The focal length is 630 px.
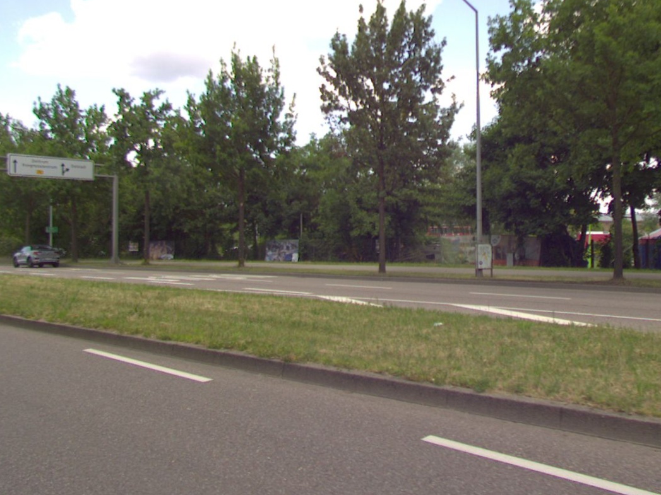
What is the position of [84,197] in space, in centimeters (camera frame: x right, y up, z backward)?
(-1706, 345, -4607)

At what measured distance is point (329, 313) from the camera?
9463 mm

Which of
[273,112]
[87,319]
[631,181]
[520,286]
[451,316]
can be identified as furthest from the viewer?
[273,112]

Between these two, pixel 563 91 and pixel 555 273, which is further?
pixel 555 273

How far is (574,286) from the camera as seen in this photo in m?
17.7

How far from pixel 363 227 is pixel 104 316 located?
29.2 m

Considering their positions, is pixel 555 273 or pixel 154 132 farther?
pixel 154 132

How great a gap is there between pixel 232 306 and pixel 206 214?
4164 centimetres

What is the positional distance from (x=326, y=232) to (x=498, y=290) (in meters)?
30.3

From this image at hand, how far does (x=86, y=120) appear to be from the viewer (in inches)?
1821

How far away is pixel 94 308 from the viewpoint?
10458 mm

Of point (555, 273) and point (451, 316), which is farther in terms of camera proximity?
point (555, 273)

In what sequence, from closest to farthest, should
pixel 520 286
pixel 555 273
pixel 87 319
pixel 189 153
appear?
1. pixel 87 319
2. pixel 520 286
3. pixel 555 273
4. pixel 189 153

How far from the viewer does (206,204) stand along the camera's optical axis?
5026 cm

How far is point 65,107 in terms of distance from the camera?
47742 mm

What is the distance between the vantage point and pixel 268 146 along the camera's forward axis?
101ft

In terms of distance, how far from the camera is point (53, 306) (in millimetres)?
10994

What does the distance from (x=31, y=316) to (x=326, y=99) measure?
58.3 ft

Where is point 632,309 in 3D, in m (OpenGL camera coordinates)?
(5.66, -1.13, -11.36)

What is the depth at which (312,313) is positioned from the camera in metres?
9.60

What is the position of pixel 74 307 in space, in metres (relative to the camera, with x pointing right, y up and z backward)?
(-4.19, -0.95, -10.95)

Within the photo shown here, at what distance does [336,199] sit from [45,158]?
1823cm

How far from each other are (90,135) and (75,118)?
3.06 meters
